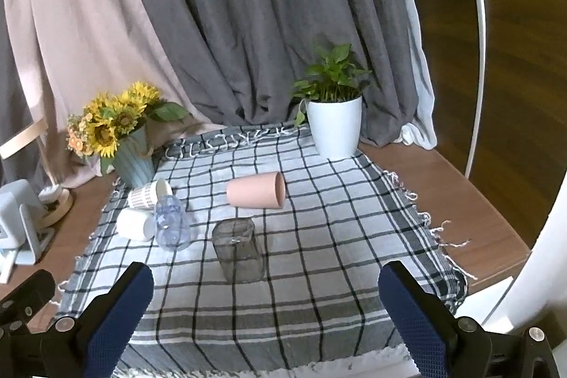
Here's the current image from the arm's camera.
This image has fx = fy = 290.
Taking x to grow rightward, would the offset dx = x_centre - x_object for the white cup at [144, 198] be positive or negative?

Positive.

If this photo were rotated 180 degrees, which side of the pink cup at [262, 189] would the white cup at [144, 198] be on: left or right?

Right.

